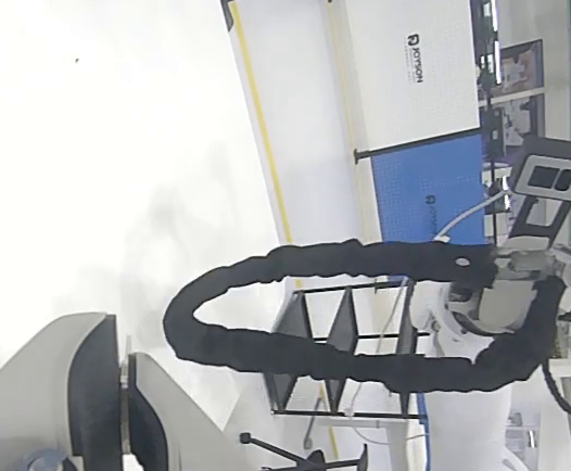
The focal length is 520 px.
Prompt: Depth reading at the surface at (x=570, y=117)? In cm, please. Number only.
Response: 560

Prompt: Tell me how far into the scene the surface at (x=420, y=26) sits, measured from the camera. In cm, please. Number only.
Response: 448

Prompt: Not the pixel distance, the real one: how far is the surface at (x=318, y=153) from the surface at (x=159, y=64)? In cm, please. Number only.
Response: 370

Prompt: the surface at (x=159, y=64) vs the surface at (x=224, y=60), which is further away
Response: surface at (x=224, y=60)

Prompt: Guess how far the surface at (x=483, y=26) is from the lens. In cm, please. Number only.
Response: 441

Prompt: Calculate the distance from the surface at (x=224, y=60) to the surface at (x=433, y=93). In cm, please. Number only.
Response: 415

Prompt: The surface at (x=318, y=153) is how far from the camera? In cm, please. Number only.
Response: 418

Prompt: depth of the surface at (x=433, y=93)
In cm, please. Number only.
Response: 459

